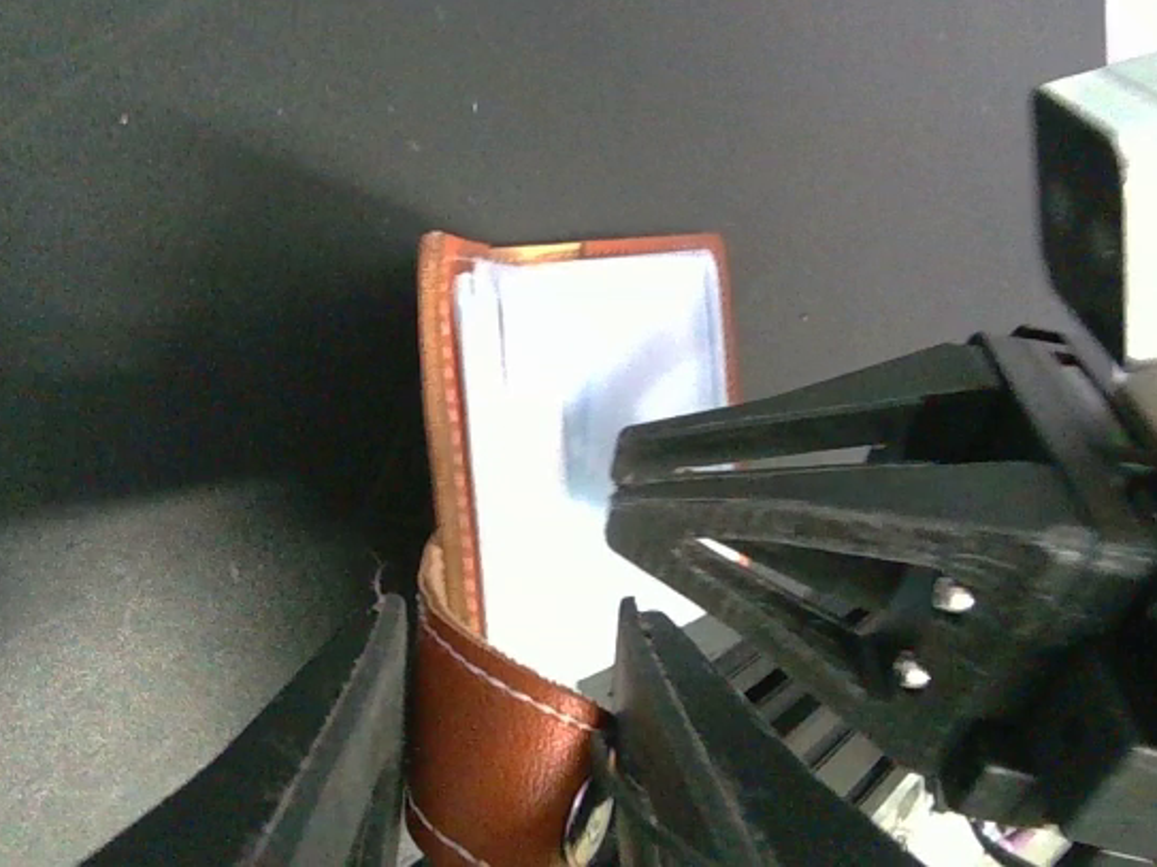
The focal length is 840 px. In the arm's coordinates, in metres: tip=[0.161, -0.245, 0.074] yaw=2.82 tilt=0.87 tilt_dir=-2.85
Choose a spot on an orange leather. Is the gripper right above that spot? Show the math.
Orange leather: pixel (497, 733)
Where the gripper would land: (512, 651)
Offset right in the picture ≈ -0.007 m
Offset up in the picture ≈ -0.005 m
Picture right, in the arm's axes = (cos(yaw), sin(yaw)) = (cos(2.82), sin(2.82)) = (-0.949, 0.316)
Picture up, in the arm's axes = (-sin(yaw), cos(yaw)) = (-0.316, -0.949)
Move = offset right × picture right + offset up × picture up = -0.007 × (-0.949, 0.316) + (-0.005) × (-0.316, -0.949) = (0.008, 0.003) m
Goal = tip + move = (0.161, -0.245) + (0.008, 0.003) = (0.169, -0.242) m
Distance to move = √(0.008² + 0.003²) = 0.009 m
Lined up (within 0.02 m)? 0.009 < 0.02, so yes
